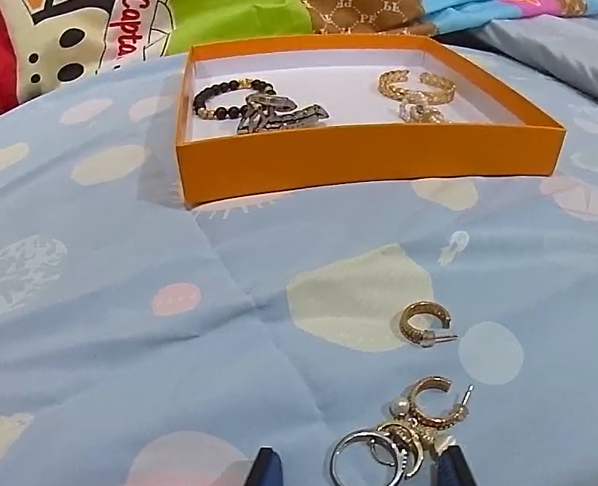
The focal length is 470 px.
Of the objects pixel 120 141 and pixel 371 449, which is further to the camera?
pixel 120 141

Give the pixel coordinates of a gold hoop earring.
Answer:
(421,323)

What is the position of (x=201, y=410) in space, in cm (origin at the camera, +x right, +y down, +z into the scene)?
(-3.0, 4.9, 13.2)

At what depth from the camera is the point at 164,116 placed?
0.307 m

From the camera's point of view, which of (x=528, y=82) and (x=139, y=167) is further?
(x=528, y=82)

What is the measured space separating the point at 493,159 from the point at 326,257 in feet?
0.381

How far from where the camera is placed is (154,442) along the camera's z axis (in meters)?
0.123

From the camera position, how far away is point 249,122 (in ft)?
0.899

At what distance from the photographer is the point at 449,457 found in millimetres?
102

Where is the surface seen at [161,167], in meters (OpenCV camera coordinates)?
(-0.076, -0.044, 0.248)

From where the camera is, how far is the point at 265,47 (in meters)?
0.369

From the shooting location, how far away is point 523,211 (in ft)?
0.689

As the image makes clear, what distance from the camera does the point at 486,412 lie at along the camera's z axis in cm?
12.7

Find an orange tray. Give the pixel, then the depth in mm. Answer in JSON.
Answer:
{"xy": [369, 155], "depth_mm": 220}

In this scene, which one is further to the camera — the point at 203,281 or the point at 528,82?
the point at 528,82

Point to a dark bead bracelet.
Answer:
[224,99]

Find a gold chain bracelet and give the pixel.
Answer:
(418,88)

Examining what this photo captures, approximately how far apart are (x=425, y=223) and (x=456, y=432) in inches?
3.98

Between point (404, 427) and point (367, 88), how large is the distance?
28.0 cm

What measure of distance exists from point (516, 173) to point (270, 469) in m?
0.210

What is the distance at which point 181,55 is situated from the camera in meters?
0.404

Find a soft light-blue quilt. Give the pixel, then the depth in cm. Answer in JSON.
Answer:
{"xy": [56, 338], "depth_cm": 15.6}
